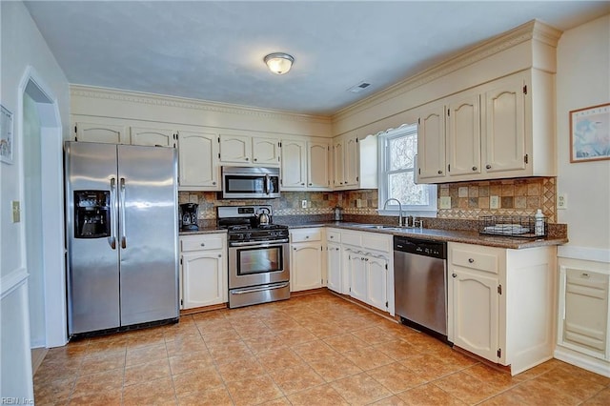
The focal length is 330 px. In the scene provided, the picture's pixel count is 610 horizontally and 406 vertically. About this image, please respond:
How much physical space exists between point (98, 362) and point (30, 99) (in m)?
2.19

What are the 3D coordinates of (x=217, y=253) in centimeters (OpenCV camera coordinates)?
(-99, 57, 376)

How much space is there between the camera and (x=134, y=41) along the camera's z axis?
2518 millimetres

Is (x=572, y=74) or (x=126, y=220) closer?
(x=572, y=74)

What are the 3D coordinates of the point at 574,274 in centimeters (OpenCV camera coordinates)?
(194, 51, 239)

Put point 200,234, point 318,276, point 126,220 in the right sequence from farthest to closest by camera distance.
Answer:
point 318,276, point 200,234, point 126,220

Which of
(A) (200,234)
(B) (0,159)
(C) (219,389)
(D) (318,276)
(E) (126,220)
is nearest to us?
(B) (0,159)

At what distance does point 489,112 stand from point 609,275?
1.39 m

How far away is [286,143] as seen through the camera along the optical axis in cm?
455

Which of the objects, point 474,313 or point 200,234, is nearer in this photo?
point 474,313

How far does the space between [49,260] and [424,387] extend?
10.3 feet

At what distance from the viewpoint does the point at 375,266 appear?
3.49 m

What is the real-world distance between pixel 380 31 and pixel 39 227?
126 inches

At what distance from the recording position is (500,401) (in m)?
1.98

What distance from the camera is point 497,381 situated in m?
2.20

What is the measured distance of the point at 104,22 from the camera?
226 centimetres

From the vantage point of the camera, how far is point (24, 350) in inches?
71.2

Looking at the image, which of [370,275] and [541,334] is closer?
[541,334]

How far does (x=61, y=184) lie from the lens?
291 centimetres

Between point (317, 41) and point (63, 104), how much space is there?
8.04 ft

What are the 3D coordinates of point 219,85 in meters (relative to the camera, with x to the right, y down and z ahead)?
(-0.89, -1.23, 3.47)

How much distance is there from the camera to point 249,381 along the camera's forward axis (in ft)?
7.43

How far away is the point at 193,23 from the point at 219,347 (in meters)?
2.50
